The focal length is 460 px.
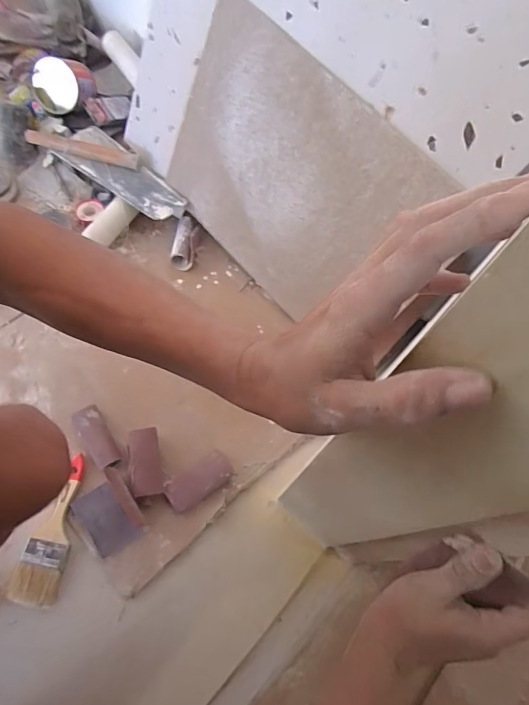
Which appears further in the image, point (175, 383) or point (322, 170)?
point (175, 383)

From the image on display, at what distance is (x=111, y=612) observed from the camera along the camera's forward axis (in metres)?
0.640

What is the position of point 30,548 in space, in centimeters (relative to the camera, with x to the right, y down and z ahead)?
(-33.0, 27.6, 64.5)

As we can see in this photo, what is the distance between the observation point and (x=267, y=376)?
237 mm

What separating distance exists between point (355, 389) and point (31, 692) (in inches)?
26.47

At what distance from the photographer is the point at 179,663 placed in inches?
24.98

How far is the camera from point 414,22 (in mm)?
519

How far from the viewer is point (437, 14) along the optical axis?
503mm

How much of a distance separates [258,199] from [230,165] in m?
0.075

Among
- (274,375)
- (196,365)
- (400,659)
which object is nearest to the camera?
(274,375)

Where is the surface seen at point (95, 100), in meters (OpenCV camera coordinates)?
(-0.349, -0.521, 0.945)

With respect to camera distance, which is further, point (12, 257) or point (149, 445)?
point (149, 445)

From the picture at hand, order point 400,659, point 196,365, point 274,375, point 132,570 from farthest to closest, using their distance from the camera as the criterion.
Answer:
point 132,570, point 400,659, point 196,365, point 274,375

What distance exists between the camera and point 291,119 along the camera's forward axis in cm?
64.9

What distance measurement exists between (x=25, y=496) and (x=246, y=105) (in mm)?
604

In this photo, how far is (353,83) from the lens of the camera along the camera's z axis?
0.587 meters

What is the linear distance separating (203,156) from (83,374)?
0.426 meters

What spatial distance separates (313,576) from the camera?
688 millimetres

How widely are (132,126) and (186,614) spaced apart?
845 mm

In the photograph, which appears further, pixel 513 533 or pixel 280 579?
pixel 280 579

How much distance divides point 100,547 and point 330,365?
1.914 feet

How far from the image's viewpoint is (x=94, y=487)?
0.690 meters

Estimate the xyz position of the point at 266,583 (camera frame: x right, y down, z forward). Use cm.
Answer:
(0.3, 33.7, 66.8)
